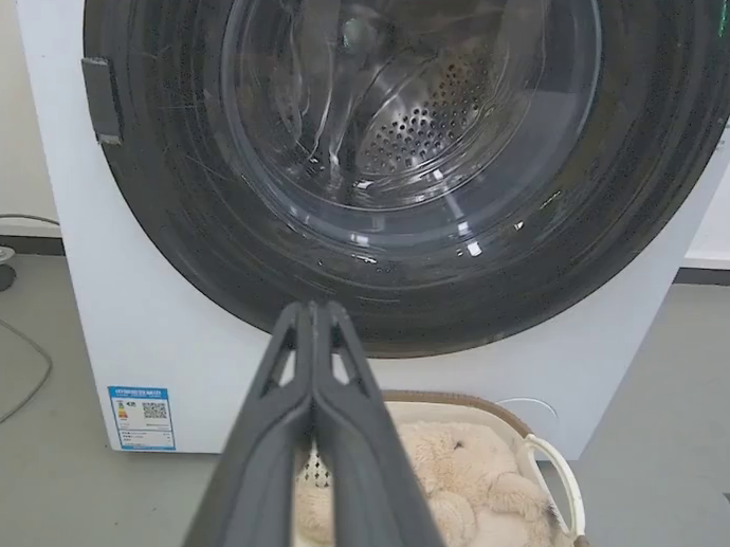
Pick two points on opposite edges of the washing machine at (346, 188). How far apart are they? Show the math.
Physical size ≈ 60.3 cm
Edges: (53, 188), (714, 188)
Apparent size = 714 - 53 = 661 px
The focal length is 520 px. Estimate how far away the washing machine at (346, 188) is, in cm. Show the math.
Depth = focal length × physical size / apparent size = 520 × 60.3 / 661 = 47.4 cm
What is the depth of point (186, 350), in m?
0.56
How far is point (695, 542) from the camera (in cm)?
62.2
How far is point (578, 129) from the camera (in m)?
0.45
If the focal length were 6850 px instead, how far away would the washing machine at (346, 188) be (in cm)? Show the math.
Depth = focal length × physical size / apparent size = 6850 × 60.3 / 661 = 624.9 cm
